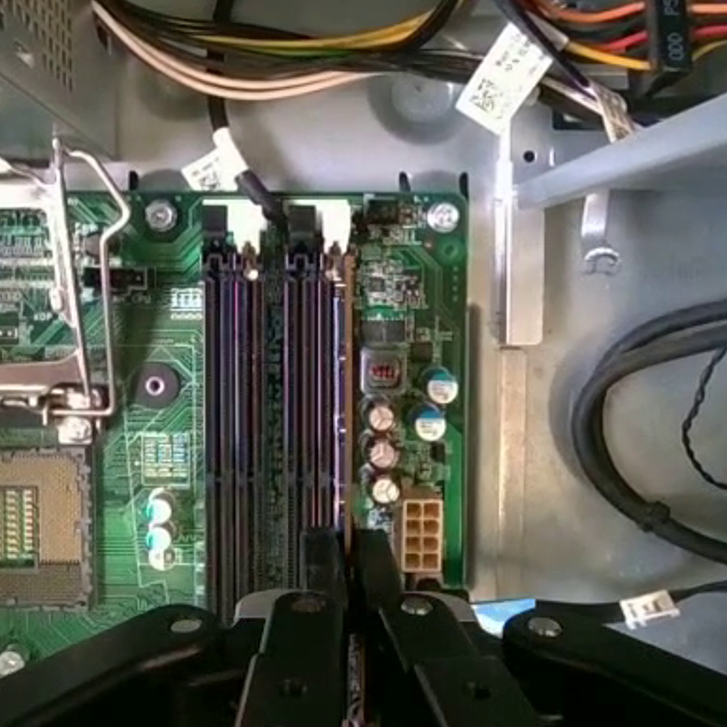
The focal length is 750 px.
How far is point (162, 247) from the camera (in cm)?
19.0
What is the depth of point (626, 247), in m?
0.206
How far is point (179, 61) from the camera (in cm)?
18.1
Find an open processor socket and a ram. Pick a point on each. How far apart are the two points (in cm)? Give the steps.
Open processor socket: at (10, 518), depth ~ 19.2 cm
Ram: at (338, 402), depth ~ 18.3 cm
Offset across the image ~ 9.0 cm
Depth offset = 19.2 - 18.3 = 0.9 cm
Straight-line distance = sqrt(offset across the image**2 + depth offset**2) = sqrt(9.0**2 + 0.9**2) = 9.0 cm
